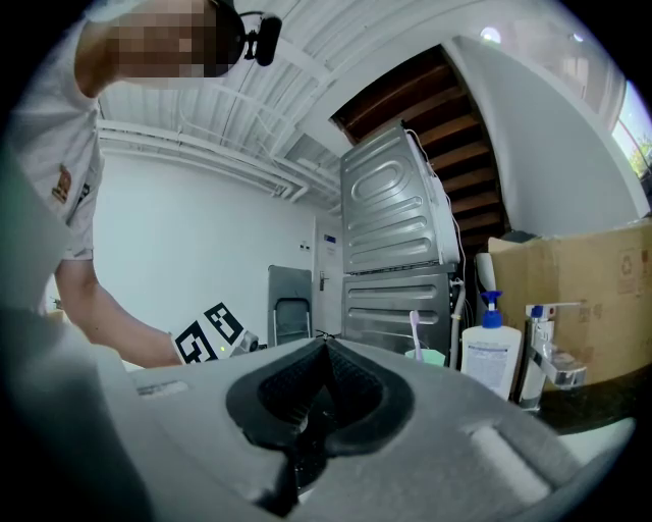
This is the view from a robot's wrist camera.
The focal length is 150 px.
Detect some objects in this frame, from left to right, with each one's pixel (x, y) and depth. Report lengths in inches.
- metal appliance: [401, 254]; 23.8 in
- pink toothbrush: [414, 315]; 11.7 in
- green cup: [433, 357]; 8.5 in

